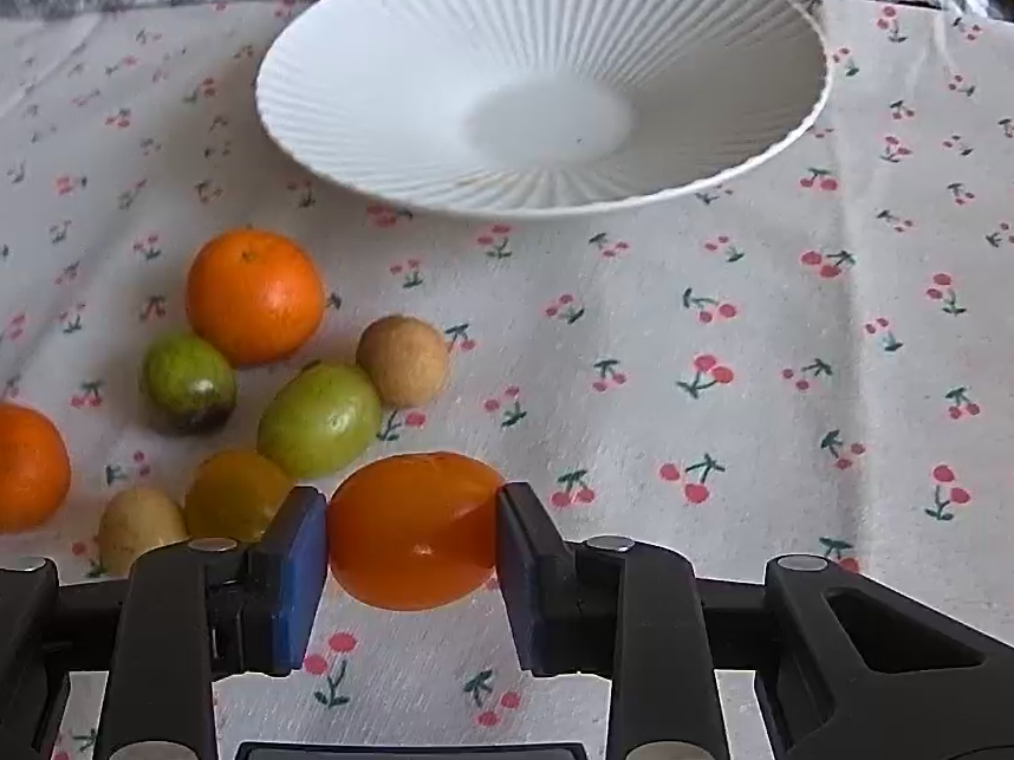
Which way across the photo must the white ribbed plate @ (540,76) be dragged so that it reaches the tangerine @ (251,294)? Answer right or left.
left
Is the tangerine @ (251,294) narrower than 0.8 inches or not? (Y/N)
N.
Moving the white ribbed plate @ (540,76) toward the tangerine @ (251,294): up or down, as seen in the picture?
down
